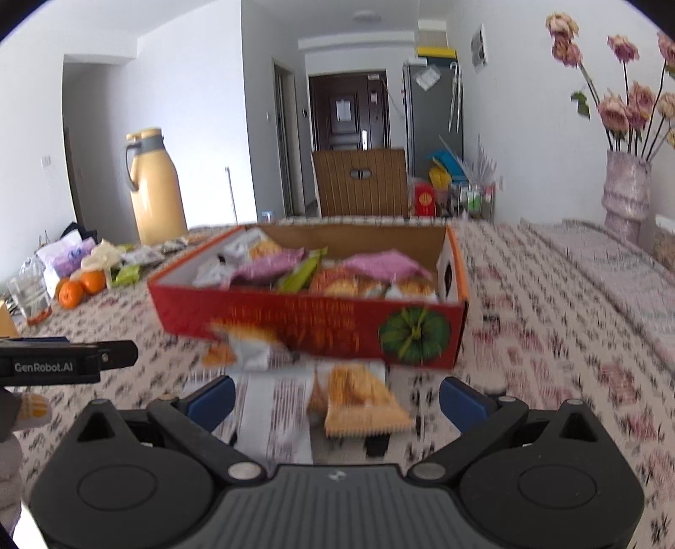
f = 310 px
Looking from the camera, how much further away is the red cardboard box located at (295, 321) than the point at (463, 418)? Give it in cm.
16cm
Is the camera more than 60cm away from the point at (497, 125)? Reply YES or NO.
YES
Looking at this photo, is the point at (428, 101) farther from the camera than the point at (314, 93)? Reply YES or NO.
NO
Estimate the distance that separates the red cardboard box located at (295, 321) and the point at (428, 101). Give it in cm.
305cm
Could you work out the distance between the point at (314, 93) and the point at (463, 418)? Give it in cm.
506cm
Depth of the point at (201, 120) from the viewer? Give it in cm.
239cm
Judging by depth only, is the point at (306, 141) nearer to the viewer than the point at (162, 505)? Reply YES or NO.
NO
